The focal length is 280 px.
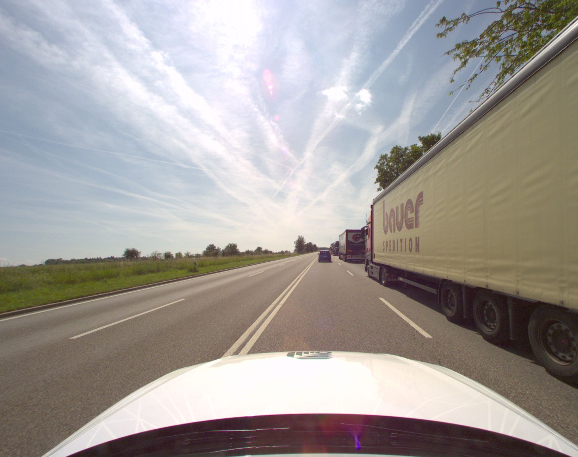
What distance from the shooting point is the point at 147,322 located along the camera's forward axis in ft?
20.4

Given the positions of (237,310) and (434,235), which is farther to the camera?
(237,310)

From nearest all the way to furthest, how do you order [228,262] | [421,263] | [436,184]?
[436,184] < [421,263] < [228,262]

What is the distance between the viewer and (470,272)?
4698 mm

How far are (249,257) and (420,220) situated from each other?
108 ft

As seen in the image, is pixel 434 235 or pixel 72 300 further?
pixel 72 300

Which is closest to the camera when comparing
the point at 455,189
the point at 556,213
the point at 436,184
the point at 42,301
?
the point at 556,213

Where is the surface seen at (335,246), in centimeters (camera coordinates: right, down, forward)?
(1263, 482, 7310)

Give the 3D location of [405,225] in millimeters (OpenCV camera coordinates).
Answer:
(3637, -72, 8354)

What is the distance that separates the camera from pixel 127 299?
9.51 metres

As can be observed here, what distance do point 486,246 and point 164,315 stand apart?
23.0 ft

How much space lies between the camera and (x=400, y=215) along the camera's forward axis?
885 centimetres

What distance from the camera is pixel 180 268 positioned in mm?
20036

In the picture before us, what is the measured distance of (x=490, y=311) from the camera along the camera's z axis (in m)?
4.18

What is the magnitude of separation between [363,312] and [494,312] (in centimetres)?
290

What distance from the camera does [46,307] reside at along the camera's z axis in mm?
8129

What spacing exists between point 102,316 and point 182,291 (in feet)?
13.5

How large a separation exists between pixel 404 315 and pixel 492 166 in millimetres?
3545

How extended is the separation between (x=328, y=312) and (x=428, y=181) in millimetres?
4027

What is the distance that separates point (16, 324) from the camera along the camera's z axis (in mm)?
6521

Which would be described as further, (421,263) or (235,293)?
(235,293)

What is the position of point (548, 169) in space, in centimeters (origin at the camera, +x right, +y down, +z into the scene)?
(307, -69, 311)

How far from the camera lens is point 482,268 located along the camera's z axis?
14.2ft
